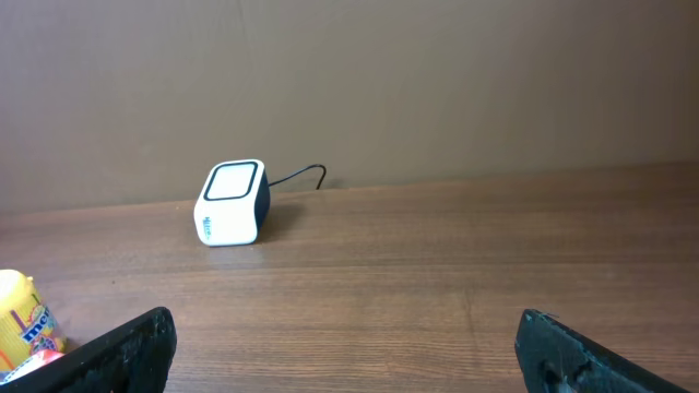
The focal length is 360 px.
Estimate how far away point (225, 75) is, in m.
0.595
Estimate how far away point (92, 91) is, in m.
0.627
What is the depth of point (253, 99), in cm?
60.7
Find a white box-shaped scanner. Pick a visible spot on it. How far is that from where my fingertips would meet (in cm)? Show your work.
Where the fingertips would meet: pixel (345, 325), depth ~ 9.5 cm
White box-shaped scanner: pixel (232, 207), depth ~ 48.8 cm
Forward = object depth - fingertip depth = 48.8 - 9.5 = 39.3 cm
Right of the fingertips ~ -15.7 cm
Down from the fingertips ~ -1.7 cm
Distance = sqrt(forward**2 + right**2 + down**2) = sqrt(39.3**2 + (-15.7)**2 + (-1.7)**2) = 42.4 cm
